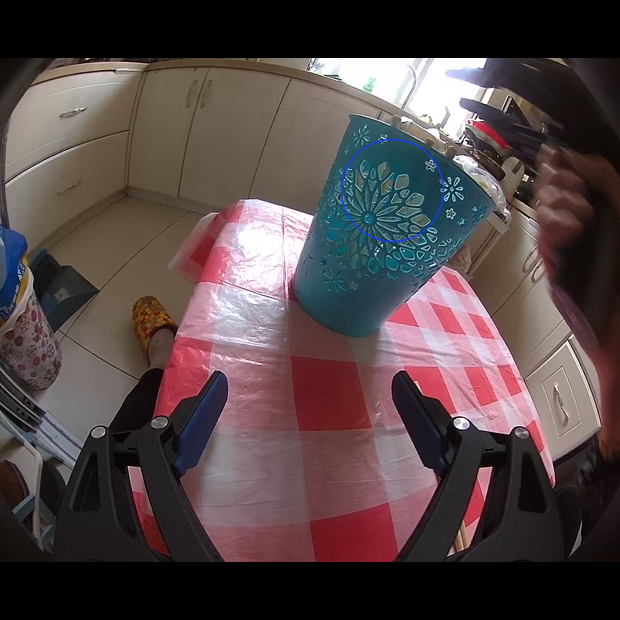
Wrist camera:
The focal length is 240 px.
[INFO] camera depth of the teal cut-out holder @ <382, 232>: 13.9 centimetres
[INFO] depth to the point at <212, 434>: 11.0 centimetres
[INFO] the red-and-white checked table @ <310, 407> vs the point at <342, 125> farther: The point at <342, 125>
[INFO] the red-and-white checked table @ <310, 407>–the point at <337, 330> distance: 7.7 centimetres
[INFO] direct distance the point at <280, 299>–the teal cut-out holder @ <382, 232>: 10.6 centimetres
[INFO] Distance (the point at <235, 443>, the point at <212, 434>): 1.3 centimetres
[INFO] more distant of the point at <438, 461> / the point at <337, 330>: The point at <337, 330>
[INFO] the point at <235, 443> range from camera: 11.3 centimetres
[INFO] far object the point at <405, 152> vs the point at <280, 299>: The point at <280, 299>
